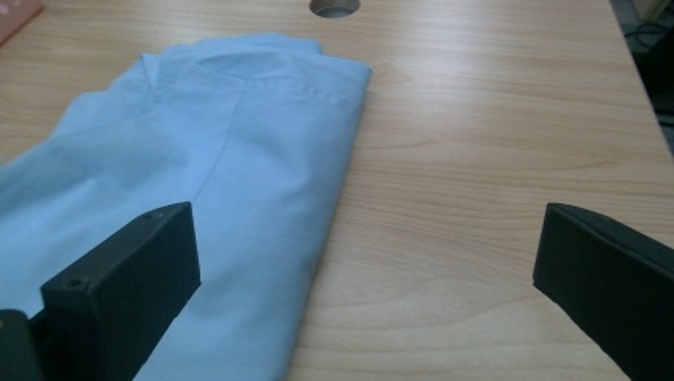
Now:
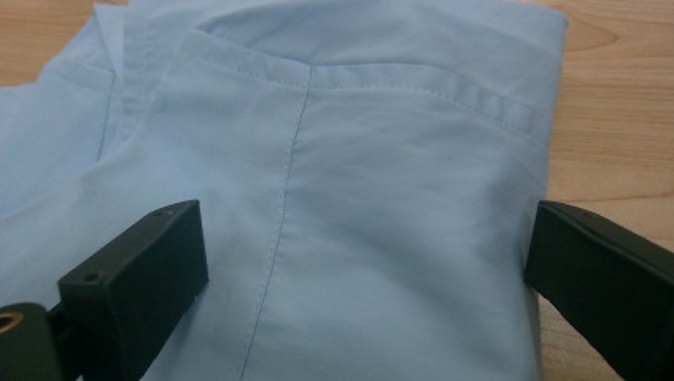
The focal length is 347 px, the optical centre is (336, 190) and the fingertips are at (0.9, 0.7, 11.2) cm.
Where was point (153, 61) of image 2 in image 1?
[171, 78]
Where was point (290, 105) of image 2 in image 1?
[234, 96]
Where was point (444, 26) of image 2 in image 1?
[305, 64]
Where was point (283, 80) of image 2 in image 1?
[232, 86]
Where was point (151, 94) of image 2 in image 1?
[169, 93]
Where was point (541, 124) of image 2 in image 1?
[348, 106]
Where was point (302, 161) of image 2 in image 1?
[238, 117]
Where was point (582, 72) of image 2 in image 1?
[391, 94]
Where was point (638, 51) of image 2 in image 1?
[419, 85]
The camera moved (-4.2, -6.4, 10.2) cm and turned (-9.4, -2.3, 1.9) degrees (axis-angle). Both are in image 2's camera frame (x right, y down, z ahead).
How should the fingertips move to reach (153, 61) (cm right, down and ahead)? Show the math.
Same point in image 1: (171, 78)
Lens distortion: small
Corrected for the turn = (171, 78) rotated by (9.4, 2.3, -1.9) degrees = (172, 20)
Disparity in y = 20 - 61 = -41 px
Pixels from centre = 20 - 190 = -170 px
Depth = (focal length * move down - pixels from centre * move ahead) / disparity = (347 * (-6.4) - (-170) * 10.2) / (-41) = (-2220.8 - (-1734)) / (-41) = -486.8 / (-41) = 11.9 cm
Right of the camera = (x - centre x) * depth / focal length = (153 - 336) * 11.9 / 347 = -6.3 cm
Down from the camera = (y - centre y) * depth / focal length = (61 - 190) * 11.9 / 347 = -4.4 cm
Offset = (right, down, depth) - fingertips = (-6.3, -4.4, 11.9) - (0.9, 0.7, 11.2) = (-7.2, -5.1, 0.7) cm
Between the fingers? no
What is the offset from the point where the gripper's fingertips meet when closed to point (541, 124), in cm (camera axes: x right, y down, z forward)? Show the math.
Same point in image 1: (348, 106)
Lens distortion: small
Corrected for the turn = (348, 106) rotated by (9.4, 2.3, -1.9) degrees = (359, 42)
Disparity in x = 359 - 541 = -182 px
Pixels from centre = 359 - 336 = 23 px
Depth = (focal length * move right - pixels from centre * move ahead) / disparity = (347 * (-4.2) - 23 * 10.2) / (-182) = (-1457.4 - 234.6) / (-182) = -1692 / (-182) = 9.3 cm
Right of the camera = (x - centre x) * depth / focal length = (541 - 336) * 9.3 / 347 = 5.5 cm
Down from the camera = (y - centre y) * depth / focal length = (124 - 190) * 9.3 / 347 = -1.8 cm
Offset = (right, down, depth) - fingertips = (5.5, -1.8, 9.3) - (0.9, 0.7, 11.2) = (4.6, -2.5, -1.9) cm
Between the fingers? no
